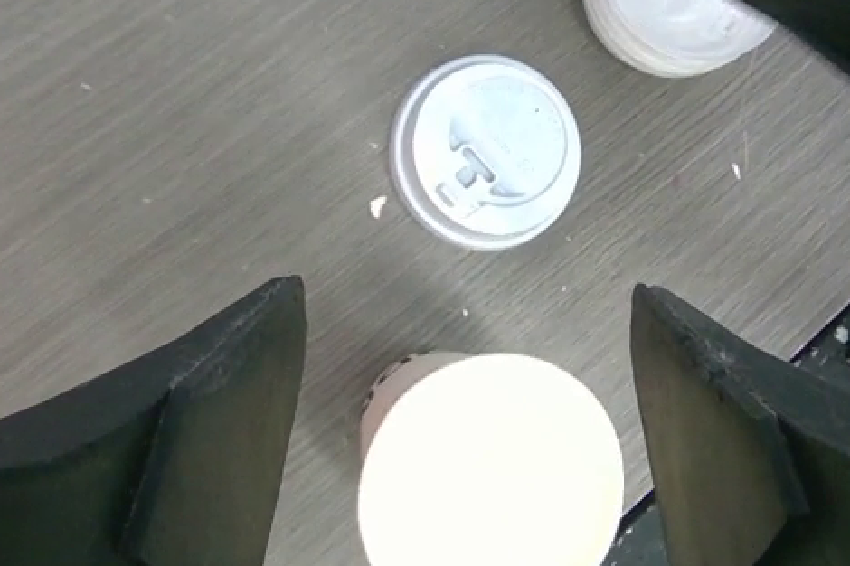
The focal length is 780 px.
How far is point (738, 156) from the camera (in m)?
0.402
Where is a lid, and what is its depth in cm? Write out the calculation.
Position in the image: (487, 136)
Edge pixels: (417, 84), (553, 220)
Span in pixels = sqrt((553 - 417)^2 + (220 - 84)^2) = 192 px
Physical span: about 8.7 cm
Depth = focal length * physical span / span in pixels = 780 * 8.7 / 192 = 35.3 cm
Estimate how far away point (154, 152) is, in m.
0.330
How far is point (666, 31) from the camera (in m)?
0.360
